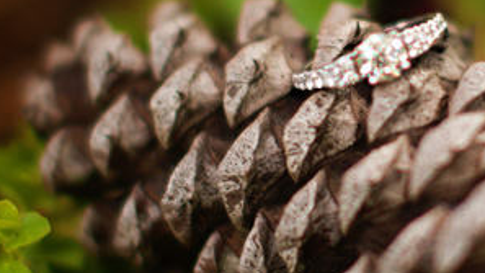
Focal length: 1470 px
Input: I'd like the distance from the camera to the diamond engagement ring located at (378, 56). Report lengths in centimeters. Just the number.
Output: 18.5
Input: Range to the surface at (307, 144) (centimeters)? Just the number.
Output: 17.9
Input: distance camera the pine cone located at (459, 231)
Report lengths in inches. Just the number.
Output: 6.5
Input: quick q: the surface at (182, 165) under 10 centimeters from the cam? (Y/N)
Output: N.
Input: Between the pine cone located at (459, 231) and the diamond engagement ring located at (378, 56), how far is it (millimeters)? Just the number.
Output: 31
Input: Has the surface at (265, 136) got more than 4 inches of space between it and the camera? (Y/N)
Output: Y.
